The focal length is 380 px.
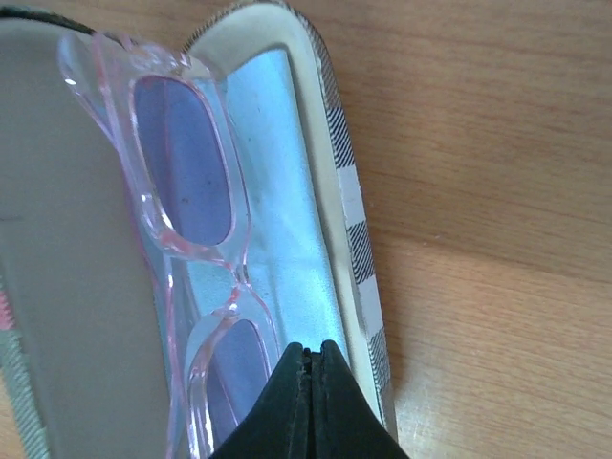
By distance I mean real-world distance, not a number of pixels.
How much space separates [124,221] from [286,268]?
4.8cm

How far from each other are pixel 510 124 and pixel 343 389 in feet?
0.30

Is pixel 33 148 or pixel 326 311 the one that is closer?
pixel 33 148

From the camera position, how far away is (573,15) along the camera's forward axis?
10.2 cm

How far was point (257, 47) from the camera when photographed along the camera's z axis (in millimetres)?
111

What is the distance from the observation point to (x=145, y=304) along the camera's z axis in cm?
10.2

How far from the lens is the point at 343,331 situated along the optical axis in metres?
0.11

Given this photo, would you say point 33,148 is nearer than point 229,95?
Yes

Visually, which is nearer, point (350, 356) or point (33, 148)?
point (33, 148)

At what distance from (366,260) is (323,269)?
13 millimetres

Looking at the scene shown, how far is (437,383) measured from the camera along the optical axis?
130 mm

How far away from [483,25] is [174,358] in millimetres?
131

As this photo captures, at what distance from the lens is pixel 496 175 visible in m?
0.11

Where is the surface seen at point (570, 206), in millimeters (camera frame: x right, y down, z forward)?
(78, -6, 109)

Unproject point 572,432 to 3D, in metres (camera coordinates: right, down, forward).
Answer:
(0.086, 0.066, 0.119)

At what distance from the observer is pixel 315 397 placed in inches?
2.77

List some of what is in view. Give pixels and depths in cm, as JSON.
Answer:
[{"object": "pale blue cloth", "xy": [277, 191], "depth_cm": 11.2}, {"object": "sunglasses", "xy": [186, 191], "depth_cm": 11.0}]

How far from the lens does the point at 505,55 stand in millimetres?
108
